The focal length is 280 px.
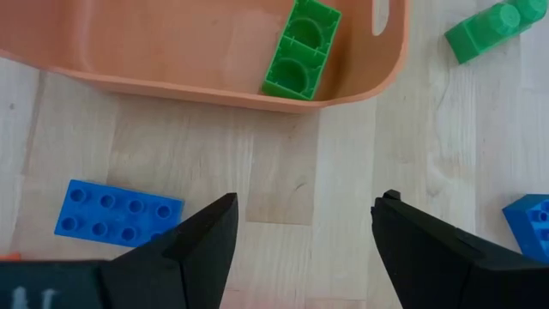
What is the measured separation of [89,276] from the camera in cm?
3.5

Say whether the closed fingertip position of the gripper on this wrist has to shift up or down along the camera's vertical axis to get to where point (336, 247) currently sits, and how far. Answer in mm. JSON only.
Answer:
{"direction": "down", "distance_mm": 48}

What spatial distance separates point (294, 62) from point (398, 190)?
125 mm

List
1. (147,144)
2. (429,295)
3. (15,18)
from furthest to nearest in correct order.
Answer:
1. (147,144)
2. (15,18)
3. (429,295)

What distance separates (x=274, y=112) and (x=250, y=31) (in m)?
0.063

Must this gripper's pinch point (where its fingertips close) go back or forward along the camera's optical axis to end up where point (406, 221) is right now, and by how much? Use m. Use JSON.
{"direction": "back", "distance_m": 0.029}

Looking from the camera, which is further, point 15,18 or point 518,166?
point 518,166

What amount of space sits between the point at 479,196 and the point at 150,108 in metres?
0.265

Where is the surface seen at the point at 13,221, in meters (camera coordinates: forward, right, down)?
(0.166, -0.158, 0.040)

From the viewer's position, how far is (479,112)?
0.237 metres

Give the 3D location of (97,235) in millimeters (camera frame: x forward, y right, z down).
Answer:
(152, -98, 44)

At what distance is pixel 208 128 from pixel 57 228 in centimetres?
10.3

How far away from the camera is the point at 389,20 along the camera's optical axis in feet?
0.500

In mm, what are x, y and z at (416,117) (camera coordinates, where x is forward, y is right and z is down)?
(225, 115, -31)

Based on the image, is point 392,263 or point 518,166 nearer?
point 392,263

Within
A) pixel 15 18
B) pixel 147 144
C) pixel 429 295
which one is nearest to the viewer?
pixel 429 295

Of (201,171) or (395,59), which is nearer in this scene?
(395,59)

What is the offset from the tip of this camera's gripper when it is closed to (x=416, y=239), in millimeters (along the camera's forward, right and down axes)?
(-34, 28, 4)

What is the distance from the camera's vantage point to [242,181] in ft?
0.635

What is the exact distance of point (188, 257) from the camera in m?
0.061

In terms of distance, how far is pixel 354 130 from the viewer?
0.214 m

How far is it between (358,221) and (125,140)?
6.82 inches

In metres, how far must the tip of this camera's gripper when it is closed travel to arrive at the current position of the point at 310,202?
0.094

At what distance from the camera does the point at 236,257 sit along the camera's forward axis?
0.187 meters

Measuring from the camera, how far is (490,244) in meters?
0.065

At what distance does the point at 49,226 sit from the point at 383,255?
191mm

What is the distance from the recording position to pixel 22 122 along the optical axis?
17.3 centimetres
